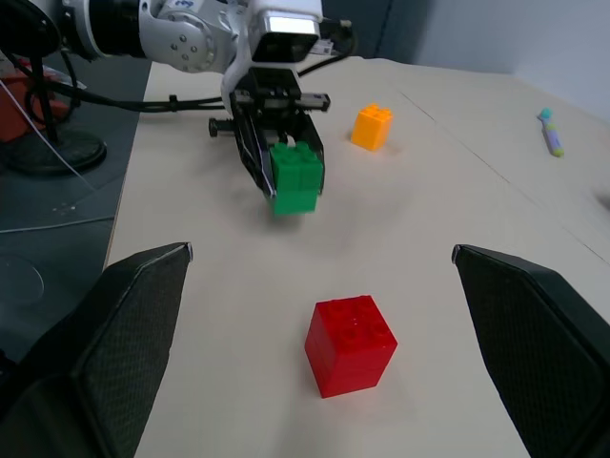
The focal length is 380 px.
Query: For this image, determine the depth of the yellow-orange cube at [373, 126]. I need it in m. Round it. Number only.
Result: 0.41
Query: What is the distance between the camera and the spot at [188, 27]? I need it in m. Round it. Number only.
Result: 0.30
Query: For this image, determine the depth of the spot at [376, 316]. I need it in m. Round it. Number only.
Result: 0.18
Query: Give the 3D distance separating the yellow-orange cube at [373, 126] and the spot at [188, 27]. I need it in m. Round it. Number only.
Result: 0.21
